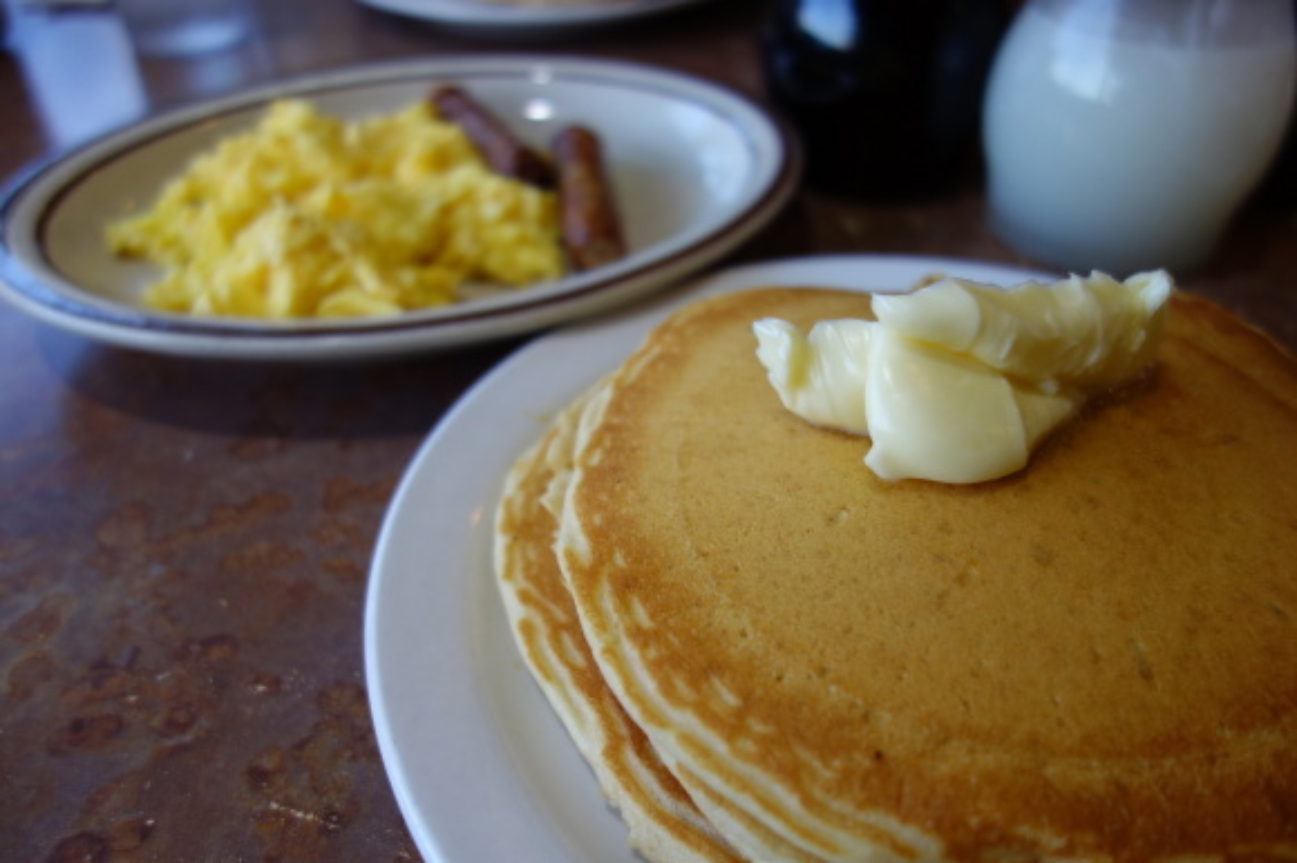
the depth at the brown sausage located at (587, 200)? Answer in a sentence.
That's 41.5 centimetres.
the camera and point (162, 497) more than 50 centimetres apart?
No
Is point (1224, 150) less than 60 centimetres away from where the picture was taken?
Yes
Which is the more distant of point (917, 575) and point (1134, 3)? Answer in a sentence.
Point (1134, 3) lies farther out.
